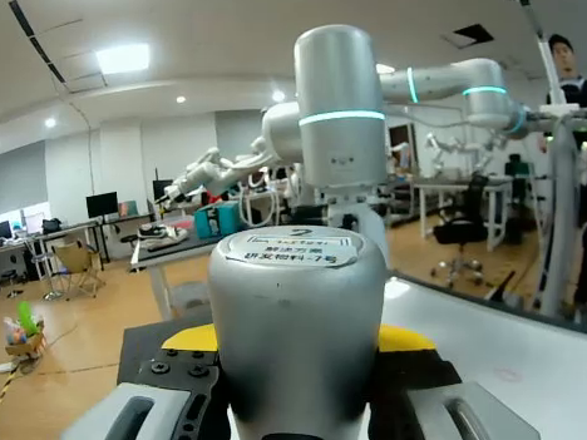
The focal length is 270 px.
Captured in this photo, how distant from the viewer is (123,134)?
12.819 feet

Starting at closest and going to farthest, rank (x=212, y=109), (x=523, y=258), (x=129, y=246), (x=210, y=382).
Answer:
(x=210, y=382) → (x=523, y=258) → (x=129, y=246) → (x=212, y=109)

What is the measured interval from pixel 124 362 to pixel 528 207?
5.14 metres

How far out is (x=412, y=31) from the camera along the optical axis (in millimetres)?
2323

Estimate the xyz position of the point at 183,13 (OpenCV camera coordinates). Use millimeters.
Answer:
(-1008, -1832, 1685)

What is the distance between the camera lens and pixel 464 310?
0.42 metres

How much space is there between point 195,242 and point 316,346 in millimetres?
1415

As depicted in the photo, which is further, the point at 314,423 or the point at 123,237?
the point at 123,237

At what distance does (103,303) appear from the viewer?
90.05 inches

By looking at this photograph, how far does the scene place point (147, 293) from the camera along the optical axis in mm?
2583

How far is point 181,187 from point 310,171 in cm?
135.3

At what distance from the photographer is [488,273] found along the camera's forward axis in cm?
196.5

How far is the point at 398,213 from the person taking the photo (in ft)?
14.55

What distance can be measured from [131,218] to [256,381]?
4549 mm

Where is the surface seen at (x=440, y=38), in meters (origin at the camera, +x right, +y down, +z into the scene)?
(1.821, -2.269, 2.359)

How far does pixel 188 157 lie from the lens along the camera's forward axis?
15.196 feet

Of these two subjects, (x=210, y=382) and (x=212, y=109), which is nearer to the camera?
(x=210, y=382)

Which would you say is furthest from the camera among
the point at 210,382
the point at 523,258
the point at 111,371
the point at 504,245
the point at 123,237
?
the point at 123,237

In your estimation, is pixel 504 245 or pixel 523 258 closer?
pixel 523 258

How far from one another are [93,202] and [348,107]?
14.931 ft

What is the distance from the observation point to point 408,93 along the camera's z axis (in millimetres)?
598

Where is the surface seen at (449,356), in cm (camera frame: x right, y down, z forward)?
(23.2, 20.9, 31.2)

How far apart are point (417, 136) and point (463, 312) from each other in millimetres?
5363
